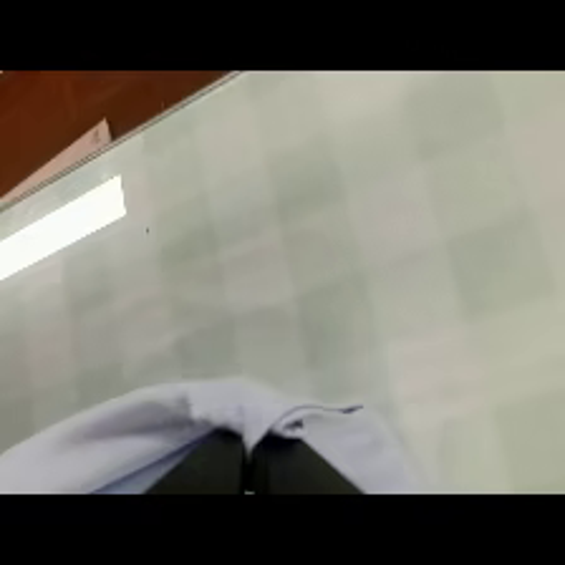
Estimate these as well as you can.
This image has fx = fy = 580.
1. What's the depth to the surface at (x=248, y=104)?
a. 65 centimeters b. 33 centimeters c. 47 centimeters
b
2. Roughly how much farther back than the surface at (x=462, y=122) is the surface at (x=253, y=132)?
a. 5 centimeters b. 4 centimeters c. 8 centimeters
a
3. Along the viewing direction, how far away is the surface at (x=23, y=364)?
a. 39 centimeters b. 85 centimeters
a
4. how far away is the surface at (x=296, y=331) from the camera in this shot
a. 30 centimeters b. 90 centimeters c. 52 centimeters d. 156 centimeters
a
5. What's the camera depth reading for the surface at (x=114, y=271)?
a. 25 centimeters b. 36 centimeters c. 13 centimeters d. 18 centimeters
b
6. Quick one: depth of the surface at (x=195, y=258)?
a. 34 centimeters b. 21 centimeters c. 53 centimeters d. 14 centimeters
a
